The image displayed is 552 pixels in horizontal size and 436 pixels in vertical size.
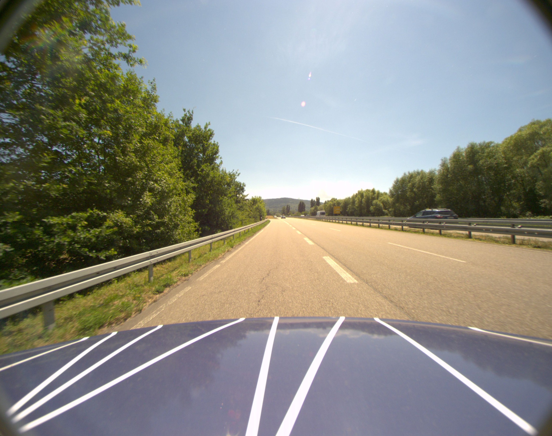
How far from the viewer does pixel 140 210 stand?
647 cm

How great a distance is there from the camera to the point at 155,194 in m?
8.00

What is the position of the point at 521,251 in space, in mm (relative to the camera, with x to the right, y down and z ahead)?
(9589, 1233, 7610)

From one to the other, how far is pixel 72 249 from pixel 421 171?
56066 millimetres

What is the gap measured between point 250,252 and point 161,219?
12.7 ft

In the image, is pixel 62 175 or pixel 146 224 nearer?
pixel 62 175

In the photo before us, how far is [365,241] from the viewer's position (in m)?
11.6

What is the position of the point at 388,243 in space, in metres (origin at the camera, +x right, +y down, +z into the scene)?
(6.03, 1.26, 10.47)

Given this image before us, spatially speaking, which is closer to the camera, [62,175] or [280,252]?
[62,175]

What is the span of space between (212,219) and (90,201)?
24.8 feet

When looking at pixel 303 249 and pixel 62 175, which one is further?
pixel 303 249

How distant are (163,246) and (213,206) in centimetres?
715

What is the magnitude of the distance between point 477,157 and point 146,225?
133 ft

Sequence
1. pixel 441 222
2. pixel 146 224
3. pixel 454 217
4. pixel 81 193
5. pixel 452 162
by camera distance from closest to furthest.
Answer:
pixel 81 193
pixel 146 224
pixel 441 222
pixel 454 217
pixel 452 162

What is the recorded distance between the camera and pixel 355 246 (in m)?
9.86

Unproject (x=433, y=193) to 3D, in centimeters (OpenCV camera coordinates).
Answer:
(3267, -559, 4052)

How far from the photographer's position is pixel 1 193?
3.20 m

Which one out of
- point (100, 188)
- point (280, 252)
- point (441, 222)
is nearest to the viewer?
point (100, 188)

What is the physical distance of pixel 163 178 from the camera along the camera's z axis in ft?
24.1

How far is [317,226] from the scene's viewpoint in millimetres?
26329

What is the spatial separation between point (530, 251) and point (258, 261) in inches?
419

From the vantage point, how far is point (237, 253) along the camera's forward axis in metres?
8.80

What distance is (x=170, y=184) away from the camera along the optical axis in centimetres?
855
